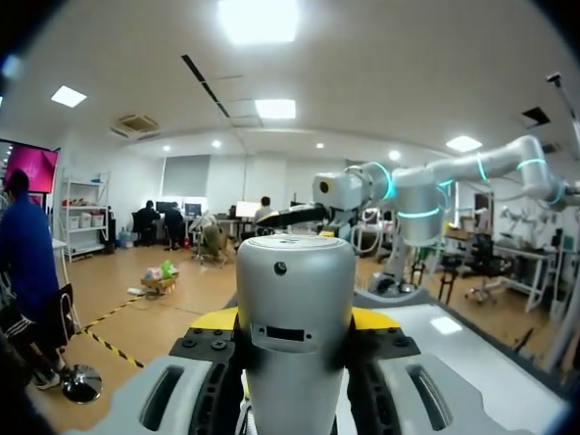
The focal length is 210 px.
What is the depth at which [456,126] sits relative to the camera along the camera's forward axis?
2416 millimetres

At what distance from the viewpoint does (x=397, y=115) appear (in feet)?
8.778

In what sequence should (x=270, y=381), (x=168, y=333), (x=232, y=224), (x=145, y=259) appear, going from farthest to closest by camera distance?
1. (x=232, y=224)
2. (x=145, y=259)
3. (x=168, y=333)
4. (x=270, y=381)

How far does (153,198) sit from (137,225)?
0.903m

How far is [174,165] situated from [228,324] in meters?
5.811

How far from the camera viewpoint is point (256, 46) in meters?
1.517

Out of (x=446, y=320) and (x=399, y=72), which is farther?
(x=399, y=72)

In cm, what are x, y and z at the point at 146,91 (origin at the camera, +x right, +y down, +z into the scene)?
(-201.0, -174.5, 195.6)

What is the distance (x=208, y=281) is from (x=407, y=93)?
3729 mm

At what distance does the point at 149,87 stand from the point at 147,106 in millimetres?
619

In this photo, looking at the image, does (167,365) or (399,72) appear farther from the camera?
(399,72)

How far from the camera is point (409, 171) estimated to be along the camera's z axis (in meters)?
0.400

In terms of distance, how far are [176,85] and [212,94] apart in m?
0.555

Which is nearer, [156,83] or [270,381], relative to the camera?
[270,381]

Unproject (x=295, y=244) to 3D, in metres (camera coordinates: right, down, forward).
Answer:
(0.002, 0.010, 0.079)

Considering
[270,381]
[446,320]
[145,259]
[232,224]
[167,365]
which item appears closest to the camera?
[167,365]

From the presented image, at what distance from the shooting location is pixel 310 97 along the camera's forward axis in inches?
101.51

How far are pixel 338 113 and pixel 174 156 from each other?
430.6cm

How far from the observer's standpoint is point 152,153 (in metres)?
4.457

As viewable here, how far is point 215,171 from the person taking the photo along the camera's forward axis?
4881 millimetres

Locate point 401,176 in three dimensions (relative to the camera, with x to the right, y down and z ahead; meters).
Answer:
(0.247, -0.092, 0.409)

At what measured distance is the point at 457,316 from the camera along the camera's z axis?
0.392 metres

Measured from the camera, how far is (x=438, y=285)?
2.518m
